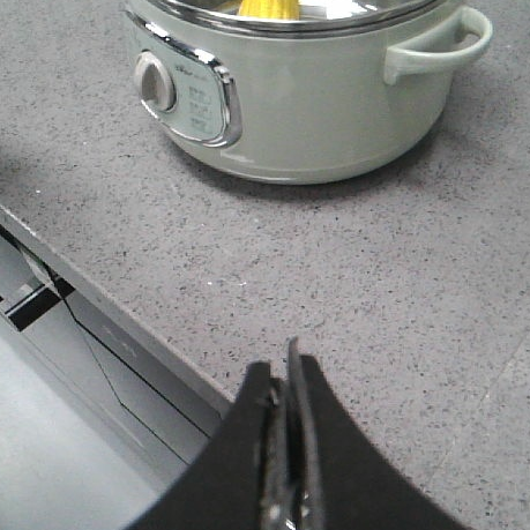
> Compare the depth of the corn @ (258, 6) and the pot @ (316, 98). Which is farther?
Probably the corn.
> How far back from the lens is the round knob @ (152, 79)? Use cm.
It's 37.0 cm away.
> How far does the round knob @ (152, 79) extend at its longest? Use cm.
I'd put the round knob @ (152, 79) at 3.9 cm.
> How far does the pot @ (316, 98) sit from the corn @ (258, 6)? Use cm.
Close to 12.3 cm.
